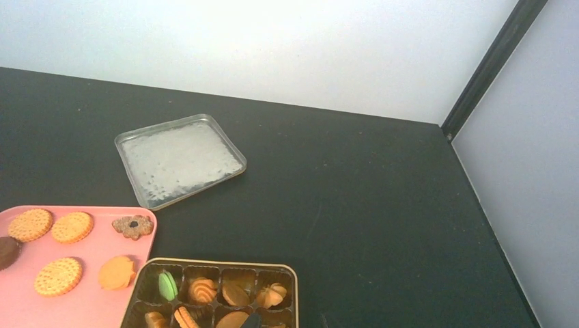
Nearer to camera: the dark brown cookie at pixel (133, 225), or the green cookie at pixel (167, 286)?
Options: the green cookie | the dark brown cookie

the green cookie

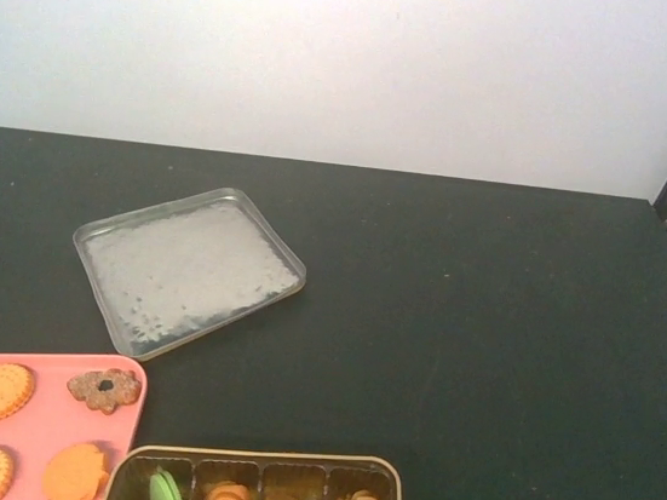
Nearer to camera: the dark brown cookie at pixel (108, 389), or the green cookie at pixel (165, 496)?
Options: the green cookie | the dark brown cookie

the green cookie

